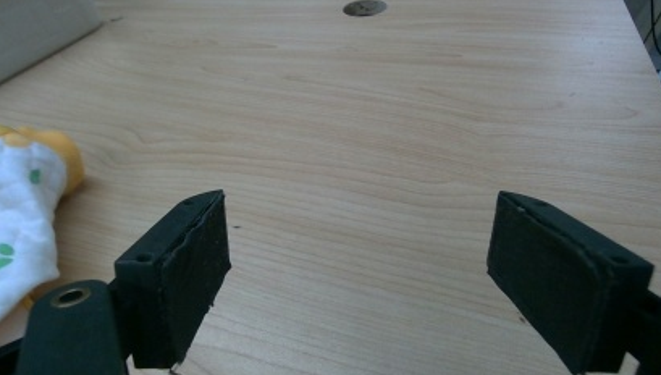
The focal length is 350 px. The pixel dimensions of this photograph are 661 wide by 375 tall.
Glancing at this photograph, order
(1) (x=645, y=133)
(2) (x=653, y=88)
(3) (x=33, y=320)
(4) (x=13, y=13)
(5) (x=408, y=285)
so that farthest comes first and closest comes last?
(4) (x=13, y=13) → (2) (x=653, y=88) → (1) (x=645, y=133) → (5) (x=408, y=285) → (3) (x=33, y=320)

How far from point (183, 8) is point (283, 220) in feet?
1.30

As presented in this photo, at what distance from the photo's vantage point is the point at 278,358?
14.7cm

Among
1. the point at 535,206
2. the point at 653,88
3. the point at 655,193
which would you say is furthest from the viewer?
the point at 653,88

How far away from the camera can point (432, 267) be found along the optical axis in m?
0.17

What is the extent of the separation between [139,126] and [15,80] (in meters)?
0.21

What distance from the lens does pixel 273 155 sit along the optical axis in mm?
237

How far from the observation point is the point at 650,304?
64mm

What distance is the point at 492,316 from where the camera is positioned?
0.15m

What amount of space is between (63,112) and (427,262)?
1.091ft

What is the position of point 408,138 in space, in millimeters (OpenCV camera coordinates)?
(52, -33, 235)

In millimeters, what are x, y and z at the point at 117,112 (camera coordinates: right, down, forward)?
(-183, -65, 298)

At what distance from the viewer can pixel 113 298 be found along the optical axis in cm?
6.3

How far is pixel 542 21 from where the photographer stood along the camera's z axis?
326 millimetres

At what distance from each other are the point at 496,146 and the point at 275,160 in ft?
0.47

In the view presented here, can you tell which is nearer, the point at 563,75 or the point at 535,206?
the point at 535,206

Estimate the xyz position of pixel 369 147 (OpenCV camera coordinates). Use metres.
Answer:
(0.026, -0.026, 0.232)

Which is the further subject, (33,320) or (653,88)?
(653,88)

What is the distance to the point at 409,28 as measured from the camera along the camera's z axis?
0.34 m

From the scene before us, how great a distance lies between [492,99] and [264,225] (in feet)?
0.61

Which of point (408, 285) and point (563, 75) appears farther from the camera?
point (563, 75)

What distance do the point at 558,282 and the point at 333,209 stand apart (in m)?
0.14

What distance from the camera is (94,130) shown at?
0.926 feet
